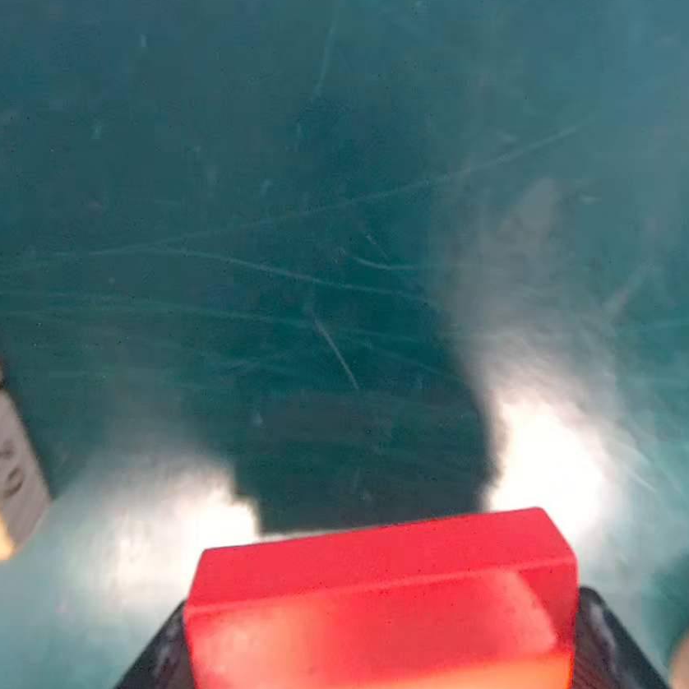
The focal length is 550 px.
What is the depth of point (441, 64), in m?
0.092
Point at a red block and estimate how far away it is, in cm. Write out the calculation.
Position in the image: (377, 635)
Opposite edges: (191, 662), (575, 612)
Size in pixels = √((575 - 191)² + (662 - 612)²) = 387 px
Actual size ≈ 5.6 cm
Distance from the camera = focal length × actual size / size in pixels = 550 × 5.6 / 387 = 8.0 cm
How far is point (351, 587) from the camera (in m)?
0.080
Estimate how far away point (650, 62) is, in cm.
9.4
